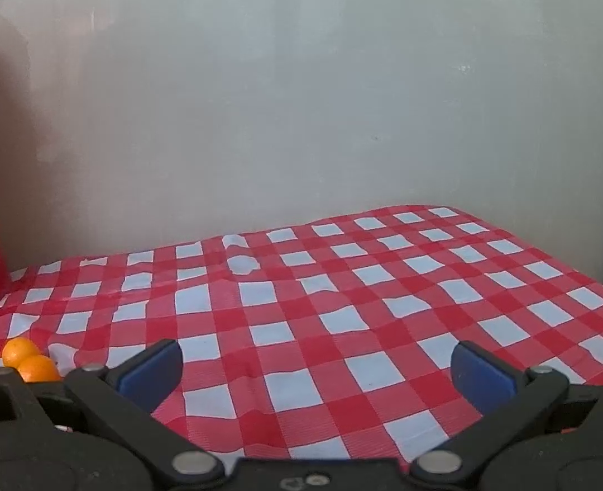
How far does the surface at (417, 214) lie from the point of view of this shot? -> The depth is 52.6 cm.
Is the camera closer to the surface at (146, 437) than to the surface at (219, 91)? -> Yes.
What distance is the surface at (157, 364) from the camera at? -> Its depth is about 11.0 cm.
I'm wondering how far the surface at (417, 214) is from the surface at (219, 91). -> About 29.0 cm apart.
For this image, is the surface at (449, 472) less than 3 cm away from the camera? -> No.
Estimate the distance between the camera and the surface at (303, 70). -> It's roughly 45.7 cm from the lens.
